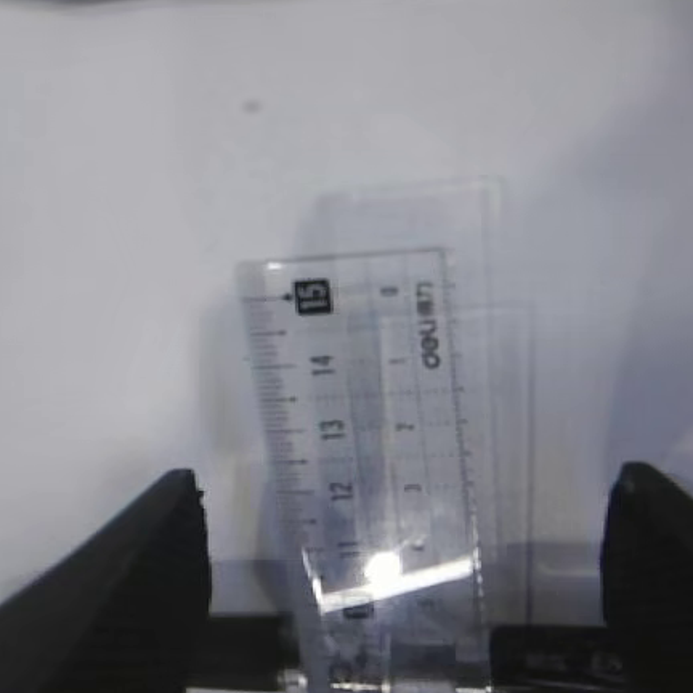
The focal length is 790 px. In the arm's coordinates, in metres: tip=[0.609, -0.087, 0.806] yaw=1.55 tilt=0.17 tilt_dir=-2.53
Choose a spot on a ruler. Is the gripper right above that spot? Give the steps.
Ruler: at (372, 451)
Where the gripper would land: (399, 489)
Offset right in the image: about -0.003 m
Offset up in the image: about 0.010 m
Image right, in the arm's axes = (cos(yaw), sin(yaw)) = (cos(1.55), sin(1.55)) = (0.021, 1.000)
Image up, in the arm's axes = (-sin(yaw), cos(yaw)) = (-1.000, 0.021)
Move = offset right * image right + offset up * image up = -0.003 * (0.021, 1.000) + 0.010 * (-1.000, 0.021) = (-0.010, -0.003) m
Goal = tip + move = (0.609, -0.087) + (-0.010, -0.003) = (0.599, -0.090) m
Distance to move = sqrt((-0.010)^2 + (-0.003)^2) = 0.010 m
Lined up (within 0.02 m)? 0.010 < 0.02, so yes
